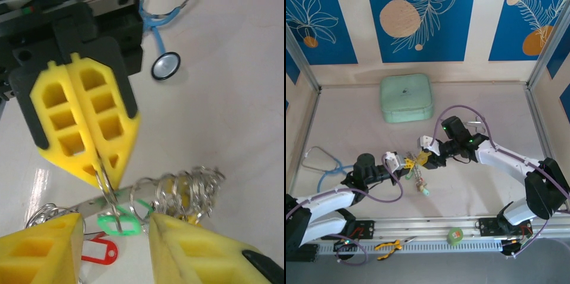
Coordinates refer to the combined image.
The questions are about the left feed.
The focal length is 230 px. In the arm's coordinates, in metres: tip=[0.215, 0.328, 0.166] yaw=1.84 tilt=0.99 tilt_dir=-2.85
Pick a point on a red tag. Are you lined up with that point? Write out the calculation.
Red tag: pixel (100, 252)
Spot straight below the gripper: (119, 255)
Error right in the picture ≈ -0.018 m
Error up in the picture ≈ 0.002 m
Picture right, in the arm's axes = (cos(yaw), sin(yaw)) = (cos(1.84), sin(1.84)) = (-0.266, 0.964)
Picture up, in the arm's axes = (-sin(yaw), cos(yaw)) = (-0.964, -0.266)
Move = error right × picture right + error up × picture up = -0.018 × (-0.266, 0.964) + 0.002 × (-0.964, -0.266) = (0.003, -0.018) m
New position = tip + move = (0.215, 0.328) + (0.003, -0.018) = (0.218, 0.310) m
Length of the move = √(0.003² + (-0.018)²) = 0.018 m
Lined up (within 0.02 m)? 0.018 < 0.02, so yes
